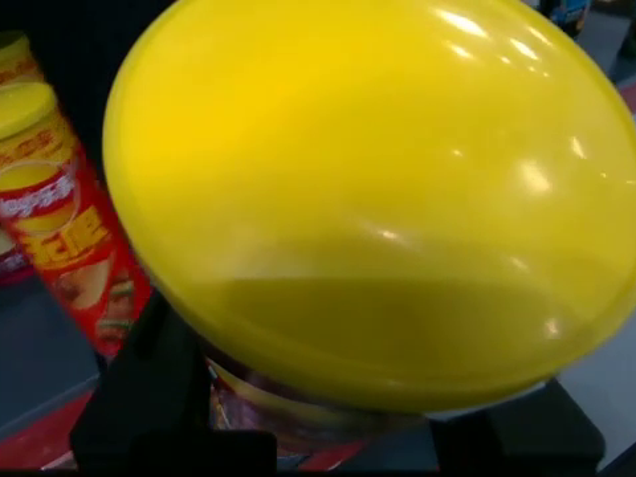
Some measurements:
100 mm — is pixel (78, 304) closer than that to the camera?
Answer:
No.
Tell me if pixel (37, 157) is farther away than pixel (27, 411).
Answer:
No.
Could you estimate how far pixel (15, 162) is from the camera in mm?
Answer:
225 mm.
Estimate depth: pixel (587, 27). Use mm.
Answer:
724 mm.
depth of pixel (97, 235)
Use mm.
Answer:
275 mm.
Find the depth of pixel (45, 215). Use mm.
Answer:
245 mm.
